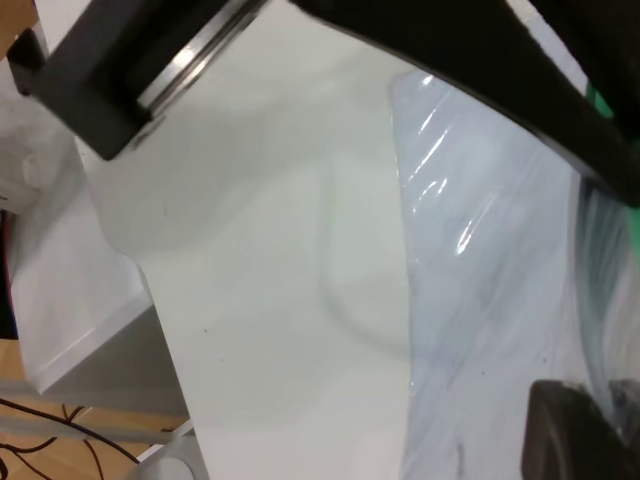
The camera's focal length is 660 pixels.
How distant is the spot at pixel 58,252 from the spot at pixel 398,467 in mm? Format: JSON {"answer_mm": 898}
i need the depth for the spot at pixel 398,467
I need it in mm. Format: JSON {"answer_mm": 339}
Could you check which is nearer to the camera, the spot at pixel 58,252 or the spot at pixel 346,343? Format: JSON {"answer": "spot at pixel 346,343"}
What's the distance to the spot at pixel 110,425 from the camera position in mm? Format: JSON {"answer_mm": 1302}
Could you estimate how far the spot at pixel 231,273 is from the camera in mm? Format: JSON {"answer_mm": 440}
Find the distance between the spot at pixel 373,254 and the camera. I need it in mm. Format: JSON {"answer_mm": 384}
